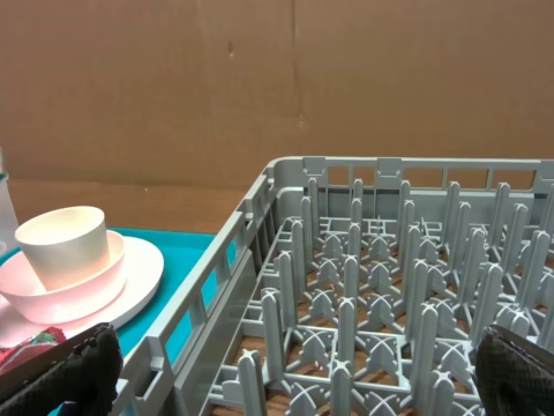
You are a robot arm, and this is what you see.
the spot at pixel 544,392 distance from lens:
67 millimeters.
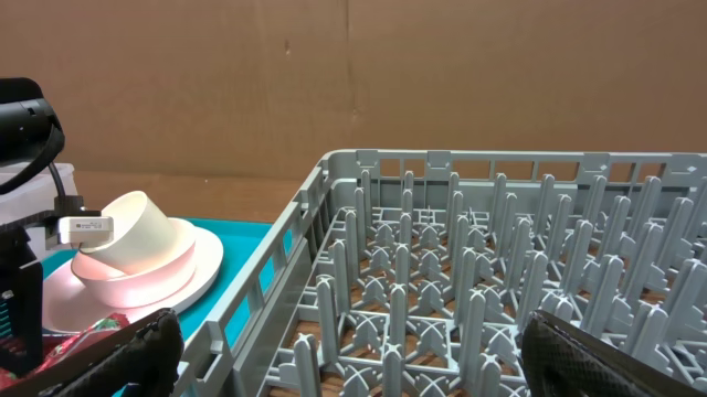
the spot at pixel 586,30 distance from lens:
476 millimeters.
